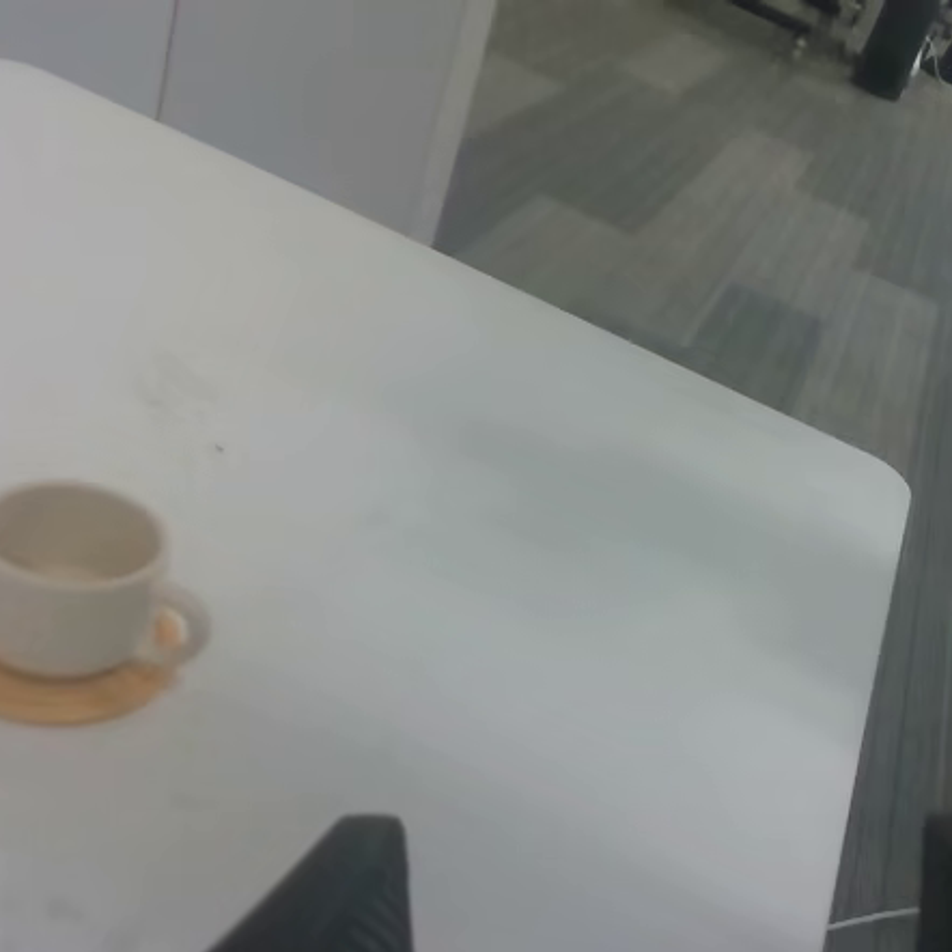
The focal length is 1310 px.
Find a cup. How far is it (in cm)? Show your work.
Pixel: (65, 591)
Edge pixels: (85, 485), (85, 675)
Size in the image = 675 − 485 = 190 px
Actual size ≈ 6.1 cm
Depth = focal length × actual size / size in the image = 1310 × 6.1 / 190 = 42.1 cm
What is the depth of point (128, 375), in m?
0.548
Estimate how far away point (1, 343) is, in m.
0.538
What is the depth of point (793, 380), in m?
2.444
